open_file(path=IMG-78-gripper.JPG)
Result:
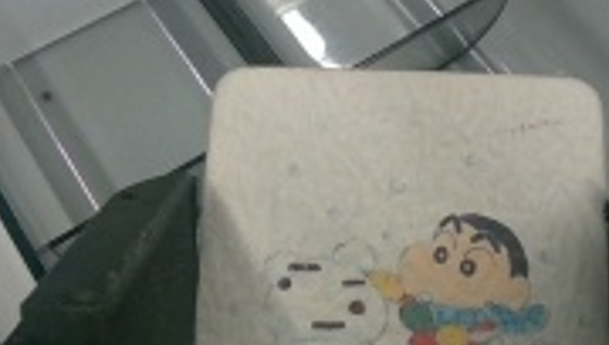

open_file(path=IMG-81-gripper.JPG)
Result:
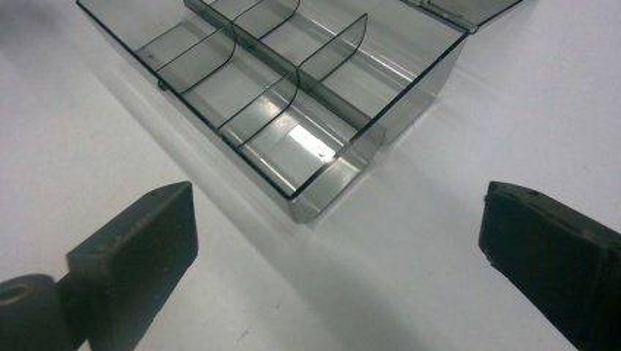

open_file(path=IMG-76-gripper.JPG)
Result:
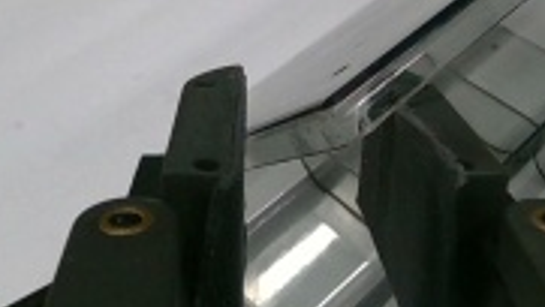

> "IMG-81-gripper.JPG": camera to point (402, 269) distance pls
14.8 cm
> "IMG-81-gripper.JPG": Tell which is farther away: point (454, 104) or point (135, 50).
point (135, 50)
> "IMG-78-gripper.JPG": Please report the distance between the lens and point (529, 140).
9.7 cm
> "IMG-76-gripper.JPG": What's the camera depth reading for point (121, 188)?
24.9 cm
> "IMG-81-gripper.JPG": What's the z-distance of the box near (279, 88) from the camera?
20.0 cm
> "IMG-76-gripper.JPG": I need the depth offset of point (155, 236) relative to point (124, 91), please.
-20.9 cm
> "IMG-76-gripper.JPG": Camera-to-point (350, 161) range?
24.8 cm
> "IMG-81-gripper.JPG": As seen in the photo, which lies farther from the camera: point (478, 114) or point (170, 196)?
point (478, 114)
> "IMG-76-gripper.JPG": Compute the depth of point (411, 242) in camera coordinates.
8.5 cm
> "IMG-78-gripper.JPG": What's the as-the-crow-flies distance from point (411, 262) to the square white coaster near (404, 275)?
0.2 cm
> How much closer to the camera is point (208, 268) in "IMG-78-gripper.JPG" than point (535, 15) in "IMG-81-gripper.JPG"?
11.8 cm
